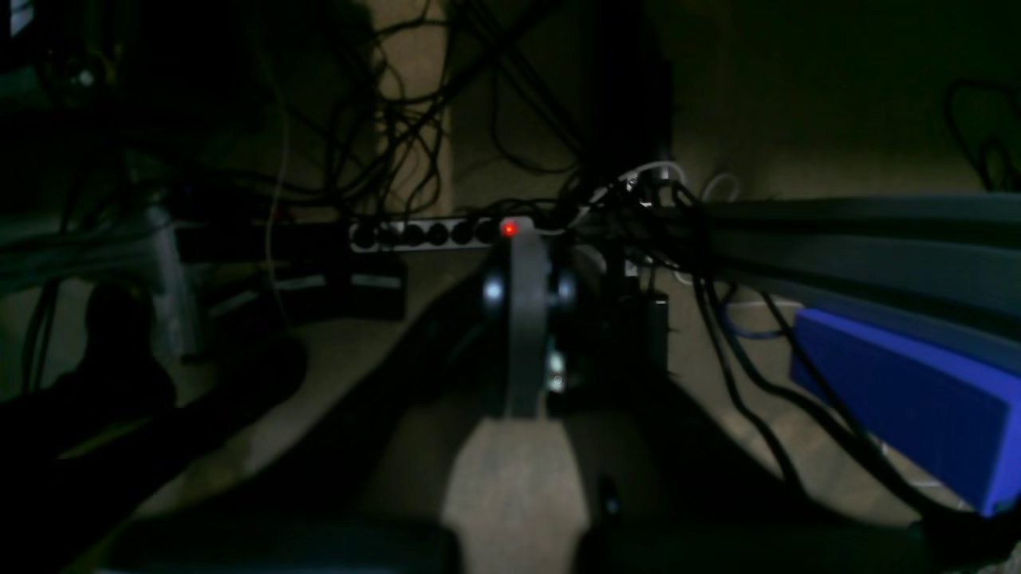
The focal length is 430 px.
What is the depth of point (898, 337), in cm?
18.2
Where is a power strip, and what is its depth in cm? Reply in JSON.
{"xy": [431, 233], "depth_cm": 70.2}
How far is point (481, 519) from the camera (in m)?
0.901
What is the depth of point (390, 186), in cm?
78.2
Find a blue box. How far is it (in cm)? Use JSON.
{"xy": [901, 399], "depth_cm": 16.5}
